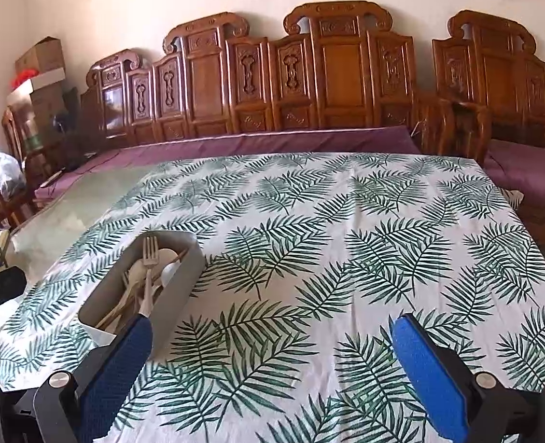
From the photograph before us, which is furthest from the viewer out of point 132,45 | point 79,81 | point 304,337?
point 79,81

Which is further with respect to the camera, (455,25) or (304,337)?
(455,25)

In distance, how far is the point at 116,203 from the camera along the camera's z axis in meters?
0.733

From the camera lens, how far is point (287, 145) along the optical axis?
1.217 meters

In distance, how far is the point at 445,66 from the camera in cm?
109.5

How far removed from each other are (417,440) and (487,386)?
0.227 metres

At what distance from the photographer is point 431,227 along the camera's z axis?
470 mm

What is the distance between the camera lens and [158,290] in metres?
0.412

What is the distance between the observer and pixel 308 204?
0.587m

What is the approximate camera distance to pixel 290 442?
227 mm

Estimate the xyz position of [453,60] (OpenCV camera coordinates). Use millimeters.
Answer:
(855, -777, 1069)

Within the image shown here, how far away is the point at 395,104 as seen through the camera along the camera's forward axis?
1236 millimetres

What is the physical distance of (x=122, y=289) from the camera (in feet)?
1.389

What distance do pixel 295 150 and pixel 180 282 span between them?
2.840 feet

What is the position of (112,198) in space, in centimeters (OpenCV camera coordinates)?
(-46.4, -7.1, 77.3)

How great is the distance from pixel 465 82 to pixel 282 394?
1484 millimetres

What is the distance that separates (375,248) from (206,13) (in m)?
1.551

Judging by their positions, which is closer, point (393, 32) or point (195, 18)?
point (393, 32)

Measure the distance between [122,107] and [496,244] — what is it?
6.538ft

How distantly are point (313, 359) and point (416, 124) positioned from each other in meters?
1.152

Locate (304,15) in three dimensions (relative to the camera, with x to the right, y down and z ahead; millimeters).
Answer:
(155, -1001, 1182)

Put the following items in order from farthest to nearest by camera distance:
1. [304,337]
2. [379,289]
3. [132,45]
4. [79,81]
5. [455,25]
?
[79,81] → [132,45] → [455,25] → [379,289] → [304,337]
